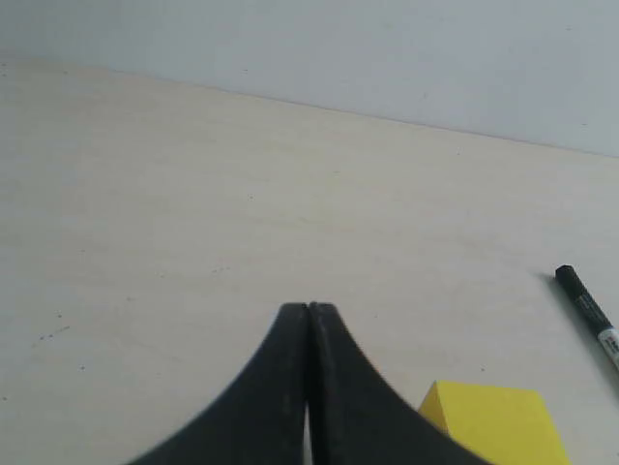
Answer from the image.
i need the depth for the spot at pixel [102, 83] ~59.3 cm
i need the depth for the spot at pixel [263, 191] ~46.9 cm
i need the depth for the spot at pixel [469, 331] ~36.8 cm
i need the depth for the spot at pixel [346, 35] ~59.8 cm
i need the depth for the marker seen at [588, 308] ~40.3 cm
